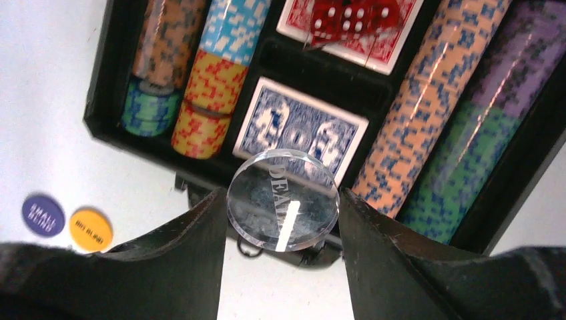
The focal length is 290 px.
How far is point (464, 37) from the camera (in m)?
0.180
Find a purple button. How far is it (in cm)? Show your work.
Position in the image: (42, 213)
Endpoints: (31, 196), (55, 235)
Span in pixels = sqrt((55 - 31)^2 + (235 - 196)^2) = 46 px
Actual span ≈ 4.7 cm
Depth = focal length * actual span / span in pixels = 290 * 4.7 / 46 = 29.6 cm
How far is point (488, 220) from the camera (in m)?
0.204
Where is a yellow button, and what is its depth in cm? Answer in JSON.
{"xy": [89, 225], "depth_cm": 29.8}
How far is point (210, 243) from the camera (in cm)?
7.8
